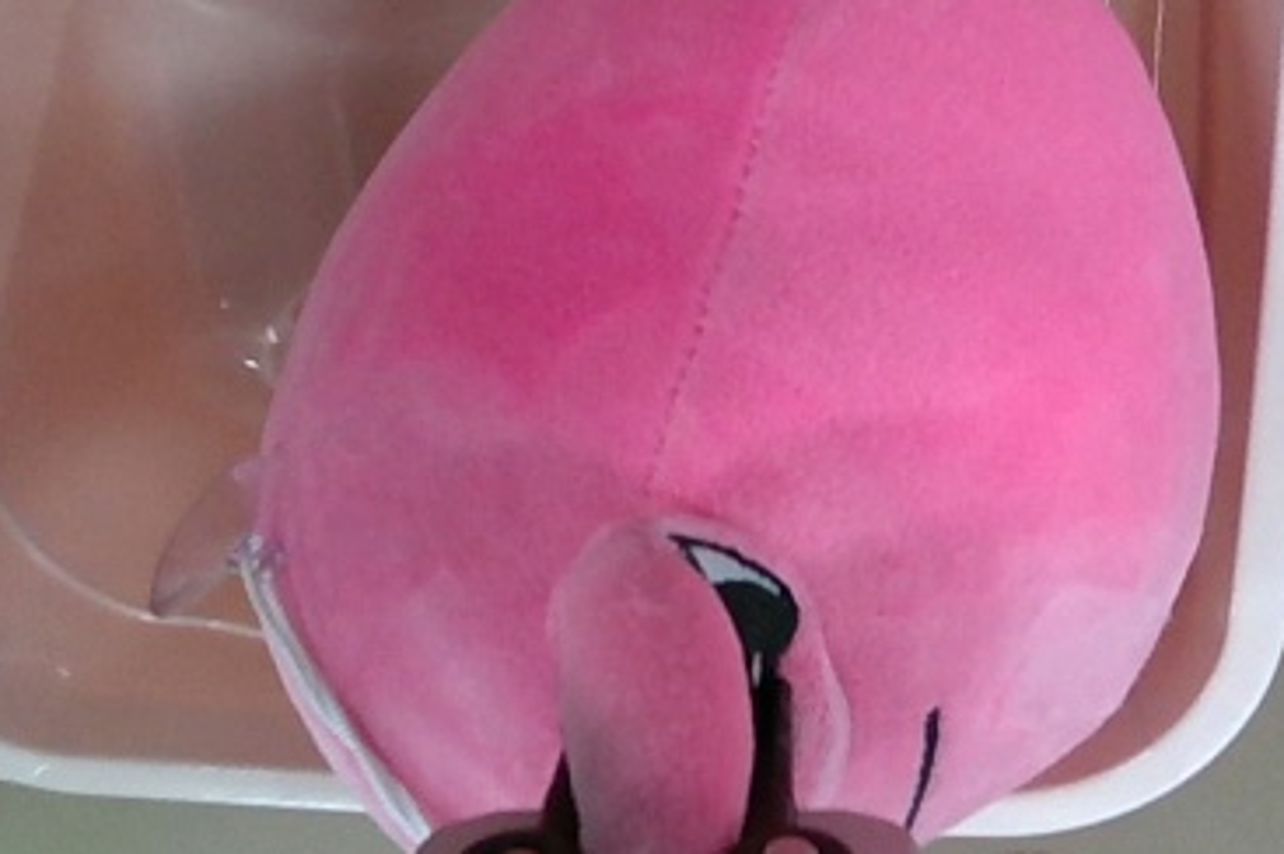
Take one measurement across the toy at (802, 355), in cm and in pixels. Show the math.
True size ≈ 14.8 cm
Endpoints: (285, 369), (1215, 344)
Size in pixels = √((1215 - 285)² + (369 - 344)²) = 930 px
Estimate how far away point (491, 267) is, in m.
0.190
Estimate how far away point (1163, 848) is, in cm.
47.0
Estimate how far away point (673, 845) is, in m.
0.119
